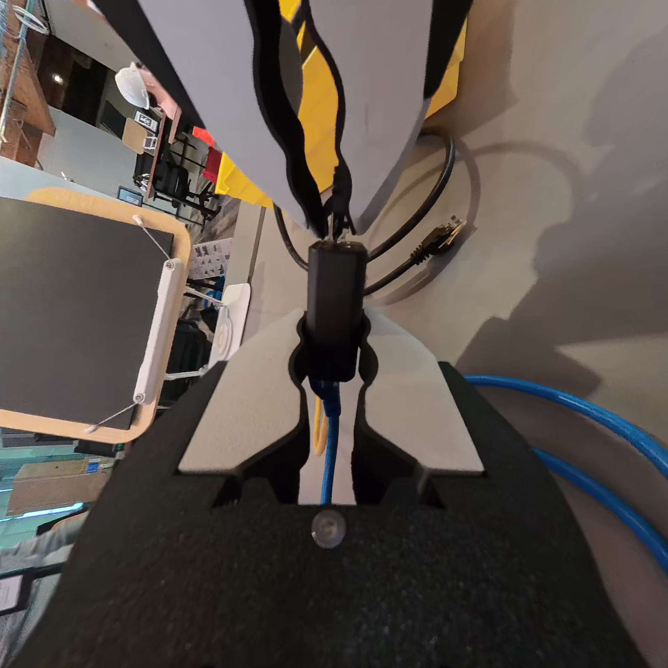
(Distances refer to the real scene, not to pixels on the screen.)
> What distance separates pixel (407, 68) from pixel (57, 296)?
My estimate is 0.517m.
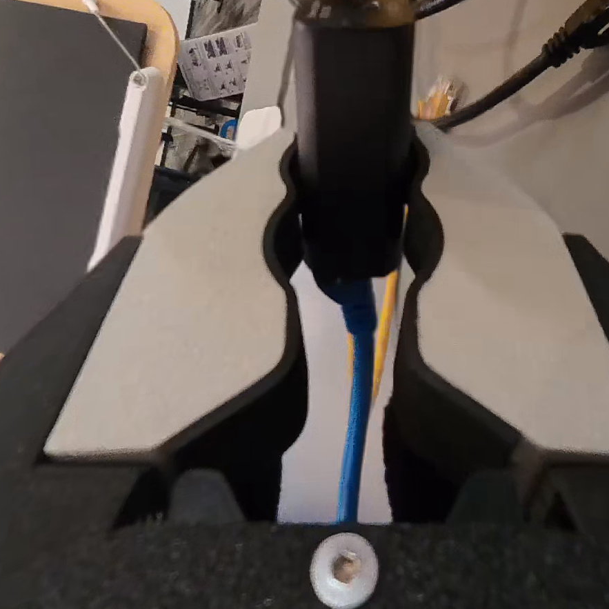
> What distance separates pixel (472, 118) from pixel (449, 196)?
My estimate is 0.162m.
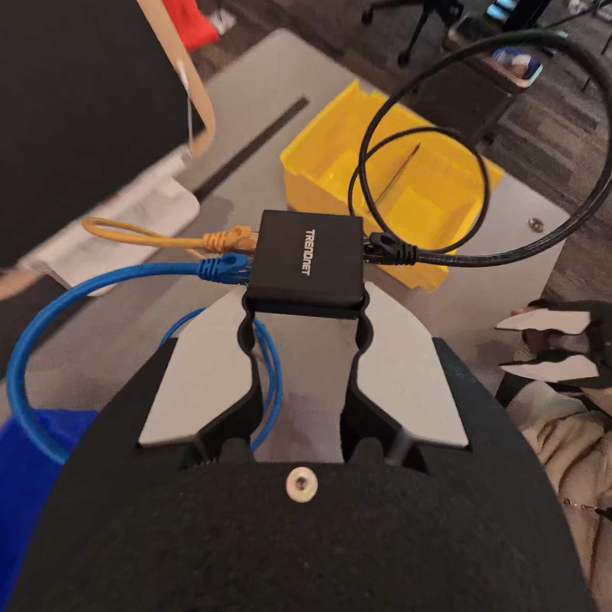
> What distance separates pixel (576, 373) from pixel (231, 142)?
My estimate is 0.614m.
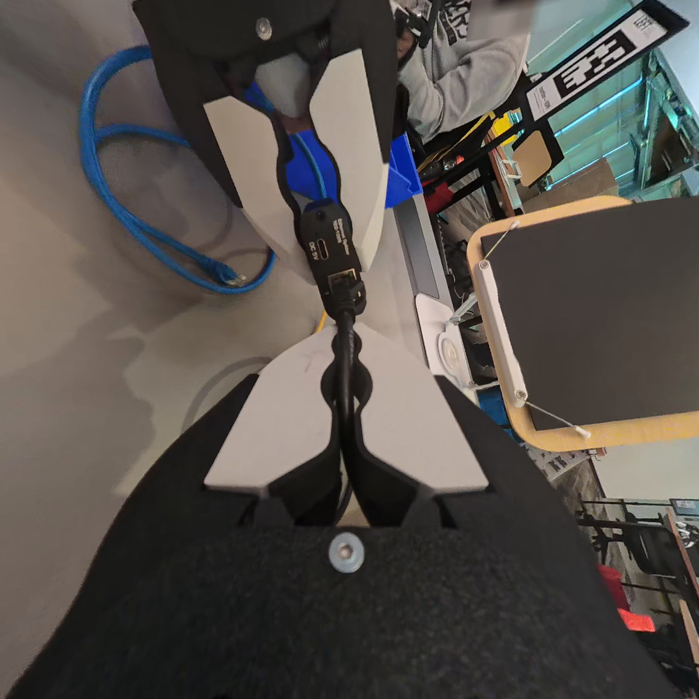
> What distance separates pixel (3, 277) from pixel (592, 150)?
My estimate is 7.149m.
